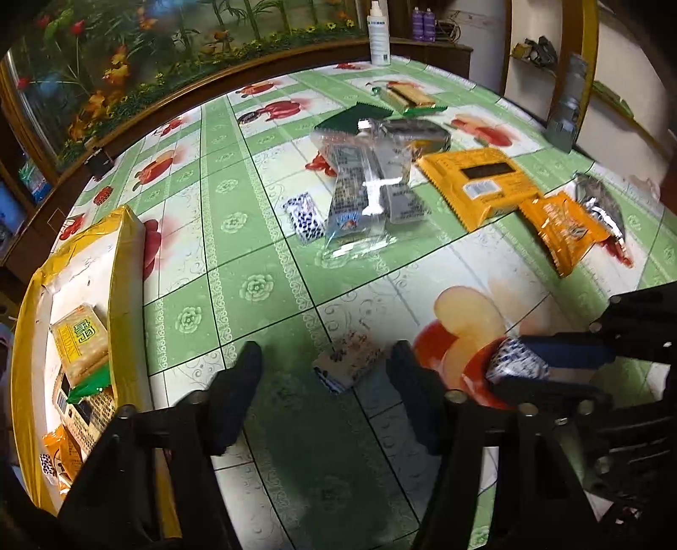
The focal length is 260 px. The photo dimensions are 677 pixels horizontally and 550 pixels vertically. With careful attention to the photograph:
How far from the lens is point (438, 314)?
0.134m

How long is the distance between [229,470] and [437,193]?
0.232 meters

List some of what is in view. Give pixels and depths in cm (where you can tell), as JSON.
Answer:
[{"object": "dotted candy", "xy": [305, 218], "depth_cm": 16.5}, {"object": "small white wrapped candy", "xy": [348, 366], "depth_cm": 12.0}, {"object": "small orange packet", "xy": [565, 230]}, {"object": "large orange pack", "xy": [478, 181], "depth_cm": 16.2}, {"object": "yellow tray", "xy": [123, 262], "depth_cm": 15.2}, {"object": "silver packet", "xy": [600, 203]}]

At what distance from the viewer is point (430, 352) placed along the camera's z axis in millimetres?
124

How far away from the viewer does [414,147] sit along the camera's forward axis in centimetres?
19.6

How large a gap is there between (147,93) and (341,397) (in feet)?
4.479

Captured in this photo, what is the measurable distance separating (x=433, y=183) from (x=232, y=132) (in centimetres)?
28.0

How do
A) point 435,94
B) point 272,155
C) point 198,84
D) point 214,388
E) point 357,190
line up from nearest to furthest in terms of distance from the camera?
point 214,388 → point 357,190 → point 272,155 → point 435,94 → point 198,84

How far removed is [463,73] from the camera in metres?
1.051

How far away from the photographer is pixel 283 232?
183 mm

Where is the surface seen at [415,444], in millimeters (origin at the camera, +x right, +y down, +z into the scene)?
(42, 79, 100)

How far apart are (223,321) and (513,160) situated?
30.9 centimetres

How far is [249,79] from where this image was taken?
894 mm

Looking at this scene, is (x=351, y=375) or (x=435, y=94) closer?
(x=351, y=375)

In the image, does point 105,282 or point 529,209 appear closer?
point 529,209

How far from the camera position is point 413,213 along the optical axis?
15.0cm

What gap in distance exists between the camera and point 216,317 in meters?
0.153

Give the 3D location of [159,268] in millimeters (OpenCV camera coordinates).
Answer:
(-139, -8, 186)
